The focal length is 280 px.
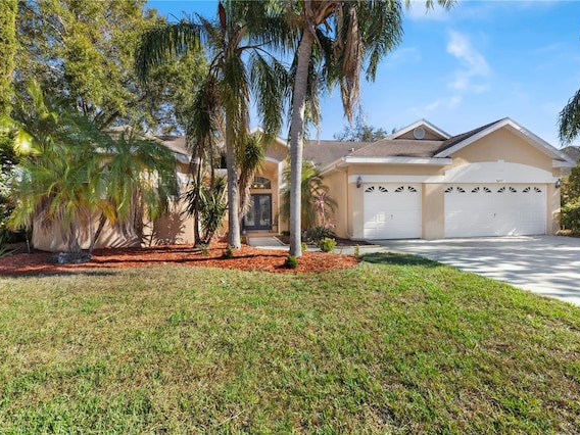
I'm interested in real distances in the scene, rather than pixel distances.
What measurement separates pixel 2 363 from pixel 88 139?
6.04 meters

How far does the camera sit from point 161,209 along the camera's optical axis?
28.5ft

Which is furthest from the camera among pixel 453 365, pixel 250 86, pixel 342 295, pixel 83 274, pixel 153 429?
pixel 250 86

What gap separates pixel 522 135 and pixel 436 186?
487 centimetres

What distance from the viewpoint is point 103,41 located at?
15.2 meters

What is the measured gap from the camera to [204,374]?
301 cm

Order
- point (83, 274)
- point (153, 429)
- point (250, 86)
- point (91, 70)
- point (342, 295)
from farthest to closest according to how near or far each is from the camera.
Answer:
point (91, 70) → point (250, 86) → point (83, 274) → point (342, 295) → point (153, 429)

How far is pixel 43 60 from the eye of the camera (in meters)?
14.4

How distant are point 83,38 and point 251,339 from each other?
16.5 meters

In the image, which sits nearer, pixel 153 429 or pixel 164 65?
pixel 153 429

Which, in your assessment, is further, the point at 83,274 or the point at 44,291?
the point at 83,274

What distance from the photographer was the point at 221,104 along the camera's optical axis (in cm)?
826

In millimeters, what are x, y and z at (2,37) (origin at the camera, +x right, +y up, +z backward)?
(-10978, 6894, -10599)

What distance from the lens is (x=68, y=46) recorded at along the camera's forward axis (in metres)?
13.0

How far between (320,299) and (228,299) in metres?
1.66

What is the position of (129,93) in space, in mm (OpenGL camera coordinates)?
(-8747, 6765, -15074)

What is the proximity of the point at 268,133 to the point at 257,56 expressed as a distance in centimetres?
225

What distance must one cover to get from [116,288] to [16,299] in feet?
5.24

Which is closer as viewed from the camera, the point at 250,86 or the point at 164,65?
the point at 250,86

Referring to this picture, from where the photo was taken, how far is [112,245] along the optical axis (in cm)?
1058

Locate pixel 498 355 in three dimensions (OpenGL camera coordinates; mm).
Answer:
(2472, -1634, -3256)

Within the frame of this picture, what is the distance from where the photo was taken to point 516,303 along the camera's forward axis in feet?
15.2

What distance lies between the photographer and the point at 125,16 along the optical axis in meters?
15.8
